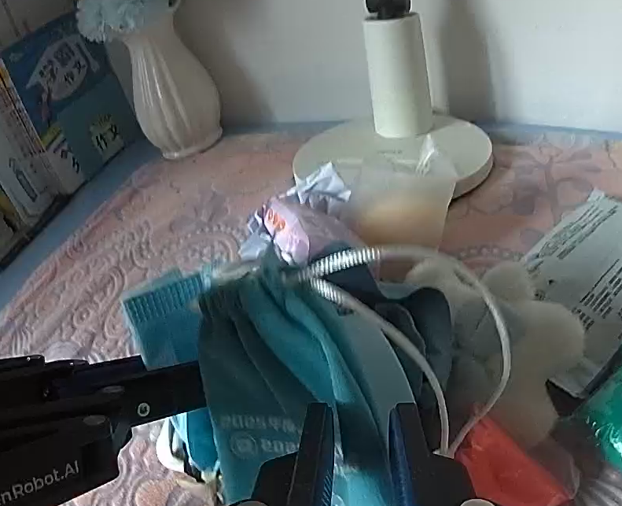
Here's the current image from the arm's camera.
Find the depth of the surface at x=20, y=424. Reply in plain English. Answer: About 0.115 m.
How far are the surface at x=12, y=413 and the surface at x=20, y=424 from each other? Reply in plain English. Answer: Close to 0.006 m.
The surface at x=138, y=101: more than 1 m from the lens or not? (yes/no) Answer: No
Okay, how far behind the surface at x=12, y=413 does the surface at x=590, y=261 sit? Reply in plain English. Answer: 0.096 m farther.
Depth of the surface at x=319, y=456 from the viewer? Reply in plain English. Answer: 0.092 m or so.
